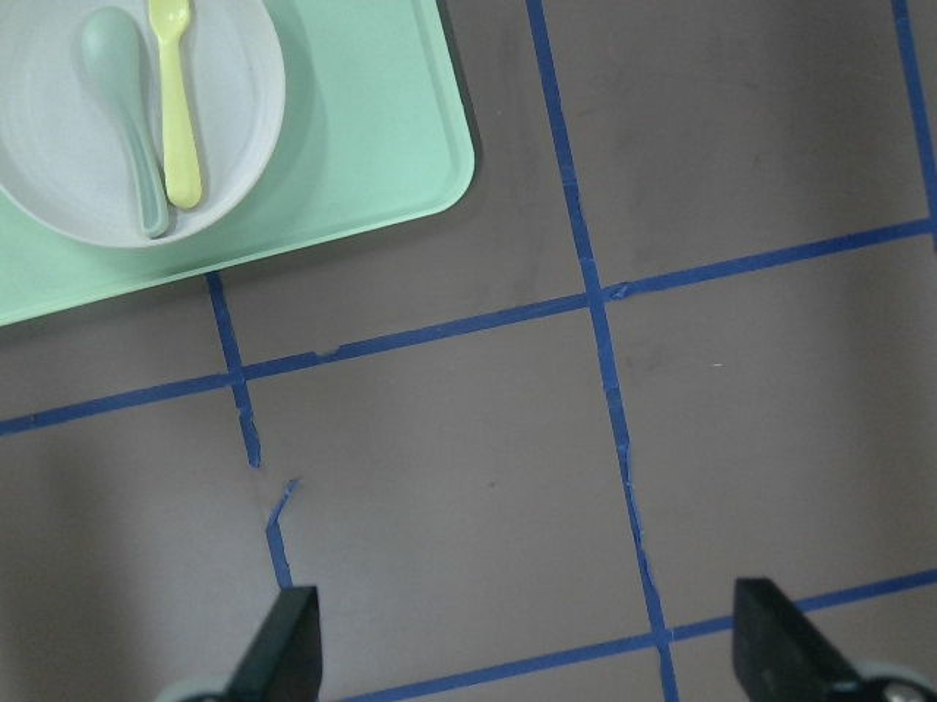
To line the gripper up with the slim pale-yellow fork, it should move 7.8 in left and 6.6 in up.
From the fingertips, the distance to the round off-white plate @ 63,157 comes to 16.9 in.
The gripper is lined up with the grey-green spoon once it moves 9.4 in left and 8.9 in up.
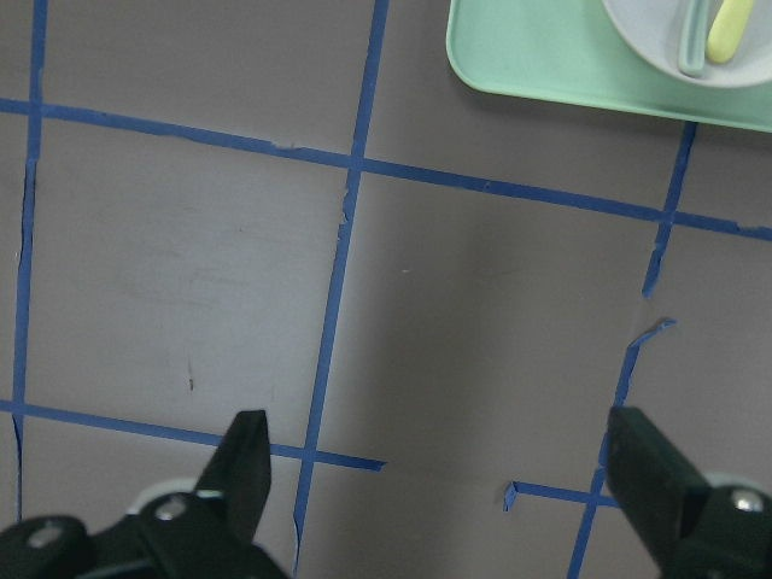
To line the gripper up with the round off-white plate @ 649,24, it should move 6.4 in right and 6.7 in up.
